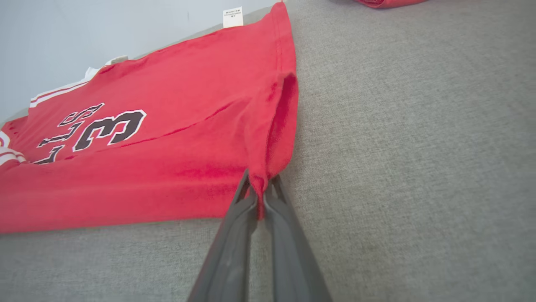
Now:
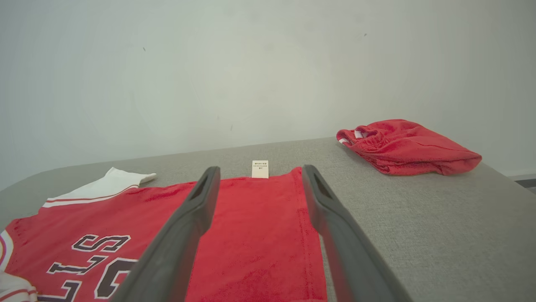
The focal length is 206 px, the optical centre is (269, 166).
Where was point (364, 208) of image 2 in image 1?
[344, 53]
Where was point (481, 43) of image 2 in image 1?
out of view
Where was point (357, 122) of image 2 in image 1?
out of view
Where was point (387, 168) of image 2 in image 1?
[380, 1]
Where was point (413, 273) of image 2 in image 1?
[406, 114]
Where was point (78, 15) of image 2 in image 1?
out of view
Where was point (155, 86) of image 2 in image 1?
out of view
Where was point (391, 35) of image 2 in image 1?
out of view
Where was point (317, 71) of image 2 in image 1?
out of view
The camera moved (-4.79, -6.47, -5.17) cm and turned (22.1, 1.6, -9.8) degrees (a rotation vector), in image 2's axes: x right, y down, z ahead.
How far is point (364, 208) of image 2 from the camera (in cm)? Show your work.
In image 1: (344, 53)
Lens distortion: small
Without the rotation = (344, 53) rotated by (-22.1, -1.6, 9.8) degrees = (340, 154)
Shift in y = 154 − 208 = -54 px
Pixels from centre = 154 − 166 = -12 px
Depth = (focal length × move down − pixels from centre × move ahead) ÷ shift = (206 × (-6.47) − (-12) × (-5.17)) ÷ (-54) = (-1332.82 − 62.04) ÷ (-54) = -1394.86 ÷ (-54) = 25.8 cm
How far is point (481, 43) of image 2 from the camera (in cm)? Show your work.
In image 1: out of view, so can't triangulate
Depth by eye ≈ 50.2 cm
